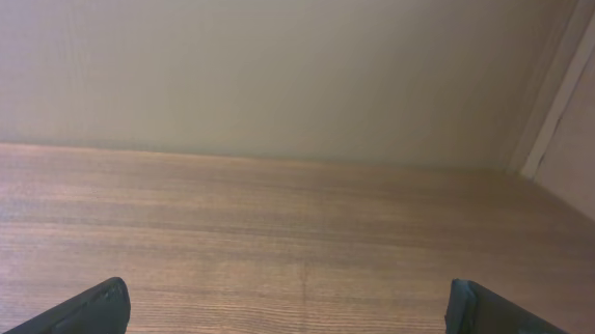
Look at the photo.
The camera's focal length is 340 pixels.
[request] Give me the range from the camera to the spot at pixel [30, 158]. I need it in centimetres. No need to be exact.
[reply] 54 cm
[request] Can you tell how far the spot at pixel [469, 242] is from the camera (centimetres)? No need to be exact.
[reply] 45 cm
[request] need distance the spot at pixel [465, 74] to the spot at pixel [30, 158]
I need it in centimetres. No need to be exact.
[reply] 76 cm
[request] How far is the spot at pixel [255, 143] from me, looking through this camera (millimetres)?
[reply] 635 mm
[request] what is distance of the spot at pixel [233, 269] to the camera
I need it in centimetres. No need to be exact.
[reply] 36 cm
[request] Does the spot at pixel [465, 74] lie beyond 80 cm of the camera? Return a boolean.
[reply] false
